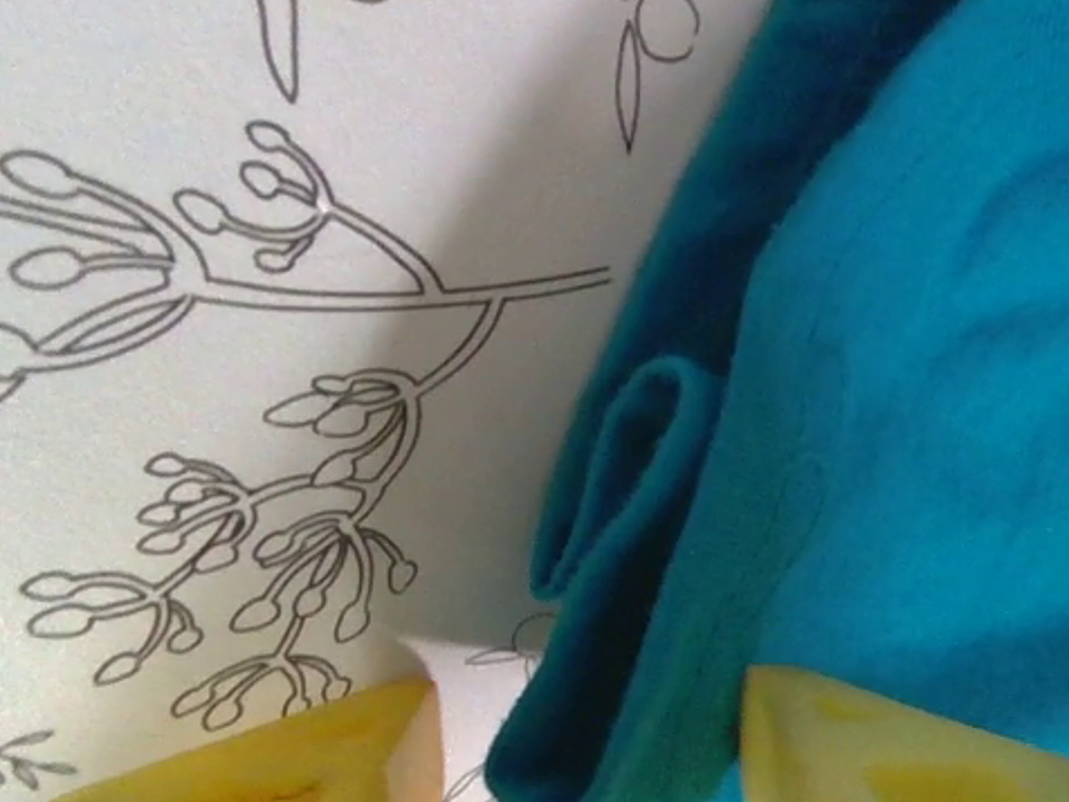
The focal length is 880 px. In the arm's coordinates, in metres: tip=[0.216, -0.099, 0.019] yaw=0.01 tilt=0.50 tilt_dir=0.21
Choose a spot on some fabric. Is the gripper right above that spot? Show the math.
Fabric: pixel (930, 432)
Where the gripper would land: (592, 714)
Error right in the image: about 0.046 m
Error up in the image: about 0.024 m
Image right, in the arm's axes = (cos(yaw), sin(yaw)) = (cos(0.01), sin(0.01)) = (1.000, 0.010)
Image up, in the arm's axes = (-sin(yaw), cos(yaw)) = (-0.010, 1.000)
Move = error right * image right + error up * image up = 0.046 * (1.000, 0.010) + 0.024 * (-0.010, 1.000) = (0.046, 0.024) m
Goal = tip + move = (0.216, -0.099) + (0.046, 0.024) = (0.262, -0.075) m
Length of the move = sqrt(0.046^2 + 0.024^2) = 0.052 m
Lined up (within 0.02 m)? 0.052 >= 0.02, so no
